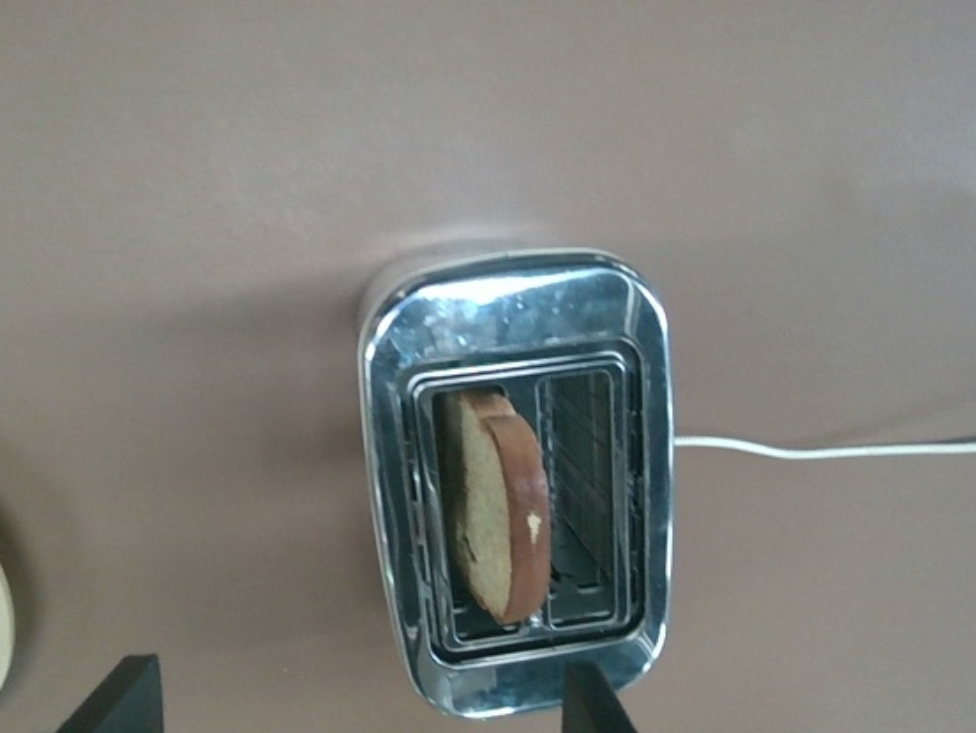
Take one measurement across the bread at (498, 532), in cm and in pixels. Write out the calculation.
Physical size ≈ 10.8 cm
Edges: (489, 391), (505, 622)
Size in pixels = √((505 − 489)² + (622 − 391)²) = 232 px
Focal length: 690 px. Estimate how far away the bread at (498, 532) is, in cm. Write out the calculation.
Depth = focal length × physical size ÷ size in pixels = 690 × 10.8 ÷ 232 = 32.1 cm
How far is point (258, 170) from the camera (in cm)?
45.9
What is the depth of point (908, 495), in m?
0.57
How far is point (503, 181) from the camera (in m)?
0.47
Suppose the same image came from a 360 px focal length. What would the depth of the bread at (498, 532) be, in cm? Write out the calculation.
Depth = focal length × physical size ÷ size in pixels = 360 × 10.8 ÷ 232 = 16.8 cm
